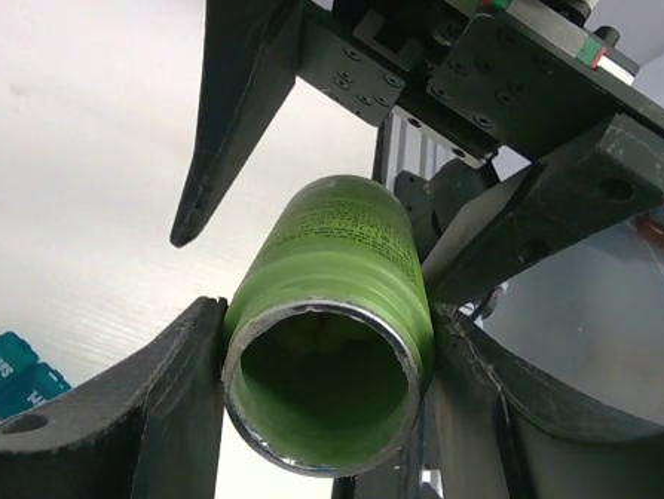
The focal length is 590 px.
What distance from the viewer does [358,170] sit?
61.6cm

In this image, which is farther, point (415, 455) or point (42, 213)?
point (415, 455)

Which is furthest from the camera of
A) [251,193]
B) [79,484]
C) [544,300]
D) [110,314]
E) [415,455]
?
[544,300]

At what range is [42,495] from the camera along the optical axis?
55 millimetres

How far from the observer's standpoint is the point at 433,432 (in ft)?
1.676

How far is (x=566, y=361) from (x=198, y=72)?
49.2 cm

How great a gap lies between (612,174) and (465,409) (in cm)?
6.5

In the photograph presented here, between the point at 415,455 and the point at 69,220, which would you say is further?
the point at 415,455

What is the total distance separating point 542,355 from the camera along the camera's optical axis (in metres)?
0.619

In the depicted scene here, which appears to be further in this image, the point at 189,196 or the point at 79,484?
the point at 189,196

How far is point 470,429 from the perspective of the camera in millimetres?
101

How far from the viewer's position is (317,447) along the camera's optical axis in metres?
0.128

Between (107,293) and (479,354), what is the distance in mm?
383

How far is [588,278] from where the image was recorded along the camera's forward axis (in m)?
0.718

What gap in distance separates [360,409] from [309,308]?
0.036 metres

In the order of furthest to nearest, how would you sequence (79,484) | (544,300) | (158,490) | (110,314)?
(544,300) > (110,314) > (158,490) > (79,484)

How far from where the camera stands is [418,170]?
2.168 feet

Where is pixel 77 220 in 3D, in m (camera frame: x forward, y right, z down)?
(0.448, -0.195, -0.022)

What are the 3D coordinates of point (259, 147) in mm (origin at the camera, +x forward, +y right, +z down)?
(566, -70, -99)

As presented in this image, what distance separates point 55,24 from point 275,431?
1.685 feet

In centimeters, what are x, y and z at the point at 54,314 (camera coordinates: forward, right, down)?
(41.1, -19.5, 4.5)

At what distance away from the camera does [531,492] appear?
70 millimetres

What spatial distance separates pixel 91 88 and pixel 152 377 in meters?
0.478
